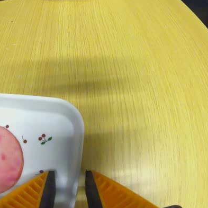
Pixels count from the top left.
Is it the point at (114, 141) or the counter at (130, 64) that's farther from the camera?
counter at (130, 64)
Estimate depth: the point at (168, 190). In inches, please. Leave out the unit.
6.1
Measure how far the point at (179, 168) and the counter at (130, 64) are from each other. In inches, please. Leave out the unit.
6.1
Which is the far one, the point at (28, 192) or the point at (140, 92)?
point at (140, 92)
